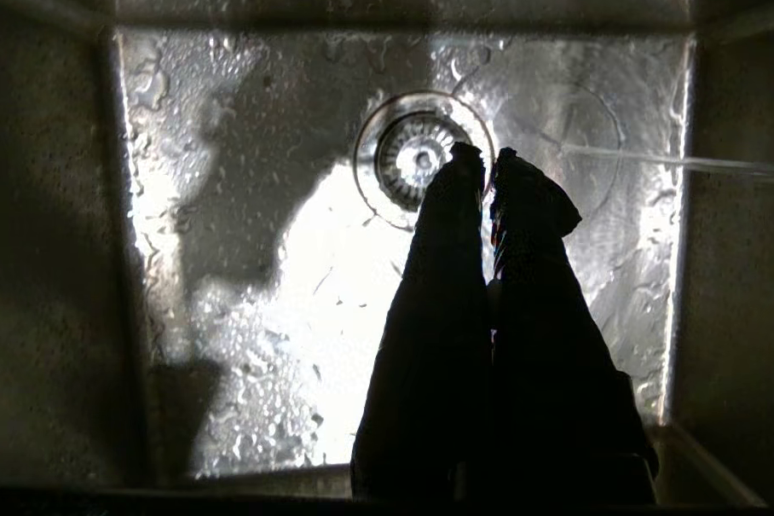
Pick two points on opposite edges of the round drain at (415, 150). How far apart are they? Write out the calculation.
Physical size ≈ 10.9 cm
Edge pixels: (362, 195), (469, 107)
Apparent size = √((469 − 362)² + (195 − 107)²) = 139 px
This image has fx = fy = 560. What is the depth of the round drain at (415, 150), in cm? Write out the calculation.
Depth = focal length × physical size / apparent size = 560 × 10.9 / 139 = 43.9 cm
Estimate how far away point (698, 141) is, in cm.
45.6
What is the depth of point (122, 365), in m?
0.428
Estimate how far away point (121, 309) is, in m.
0.428
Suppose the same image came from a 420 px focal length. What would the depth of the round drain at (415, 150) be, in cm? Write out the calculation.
Depth = focal length × physical size / apparent size = 420 × 10.9 / 139 = 32.9 cm
